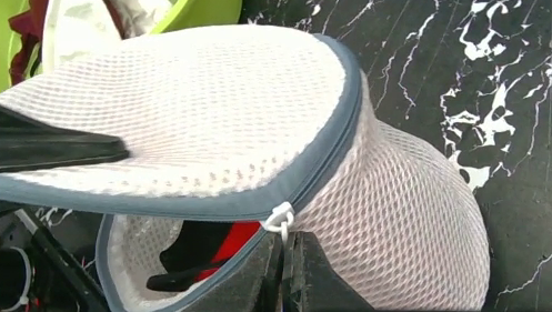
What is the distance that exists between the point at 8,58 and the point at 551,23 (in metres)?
0.58

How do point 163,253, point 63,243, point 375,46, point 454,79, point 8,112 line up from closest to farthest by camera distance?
point 8,112
point 163,253
point 454,79
point 375,46
point 63,243

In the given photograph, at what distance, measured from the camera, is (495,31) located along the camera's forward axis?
0.30 m

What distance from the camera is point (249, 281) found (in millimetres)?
98

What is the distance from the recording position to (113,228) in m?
0.20

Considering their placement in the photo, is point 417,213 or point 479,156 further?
point 479,156

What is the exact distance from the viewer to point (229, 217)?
0.14m

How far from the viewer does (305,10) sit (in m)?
0.39

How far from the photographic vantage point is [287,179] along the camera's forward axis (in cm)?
14.6

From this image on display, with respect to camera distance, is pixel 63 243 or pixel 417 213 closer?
pixel 417 213

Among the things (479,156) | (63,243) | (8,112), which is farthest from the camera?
(63,243)

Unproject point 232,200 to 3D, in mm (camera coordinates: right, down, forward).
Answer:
(-12, 13, 141)

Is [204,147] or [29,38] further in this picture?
[29,38]

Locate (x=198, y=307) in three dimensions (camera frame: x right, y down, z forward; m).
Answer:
(-0.014, 0.027, 0.086)

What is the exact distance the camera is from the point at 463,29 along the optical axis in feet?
1.01

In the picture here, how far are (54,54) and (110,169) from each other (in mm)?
408

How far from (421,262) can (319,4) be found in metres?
0.26

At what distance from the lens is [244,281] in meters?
0.10

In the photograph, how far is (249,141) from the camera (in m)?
0.16

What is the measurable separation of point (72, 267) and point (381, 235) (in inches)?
15.73

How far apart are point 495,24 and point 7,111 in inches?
10.64

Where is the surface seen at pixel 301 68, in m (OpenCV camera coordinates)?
(0.010, -0.033, 0.188)

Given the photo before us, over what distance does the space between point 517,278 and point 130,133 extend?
0.715ft
